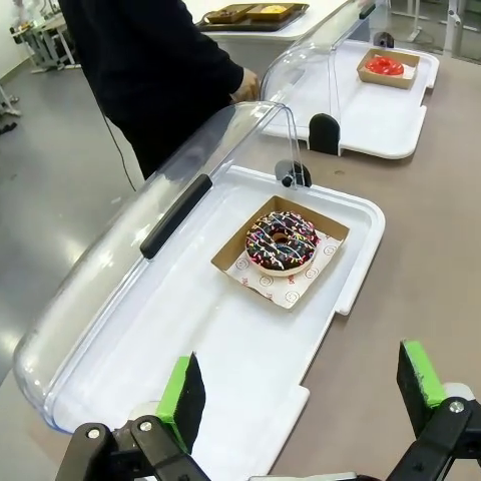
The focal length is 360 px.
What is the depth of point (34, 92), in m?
3.38
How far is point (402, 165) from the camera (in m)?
0.59
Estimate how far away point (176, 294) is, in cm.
47.8
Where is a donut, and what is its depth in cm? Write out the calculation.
Location: (282, 243)
Edge pixels: (246, 243), (318, 243)
Size in pixels = 318 - 246 = 72 px
Real size: about 9.4 cm
Depth = focal length * real size / size in pixels = 360 * 9.4 / 72 = 47.0 cm
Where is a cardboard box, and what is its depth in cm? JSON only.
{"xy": [284, 291], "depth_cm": 45.5}
